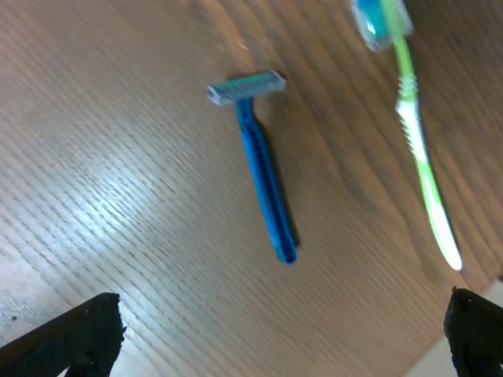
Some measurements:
To center on the toothbrush at [408, 101], the arm must translate right.
To center on the blue razor at [238, 90], the arm must translate left.
In the wrist view, the vertical jog that puts the tool tip in line with the blue razor at [238, 90] is 4cm up.
